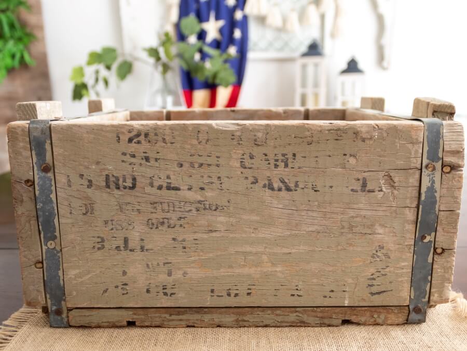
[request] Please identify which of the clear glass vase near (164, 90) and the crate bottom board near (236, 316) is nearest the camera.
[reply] The crate bottom board
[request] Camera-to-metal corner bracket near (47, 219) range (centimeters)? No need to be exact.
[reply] About 62 cm
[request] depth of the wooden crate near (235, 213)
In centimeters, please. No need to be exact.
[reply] About 62 cm
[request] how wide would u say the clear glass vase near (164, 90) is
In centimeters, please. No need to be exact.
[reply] About 12 cm
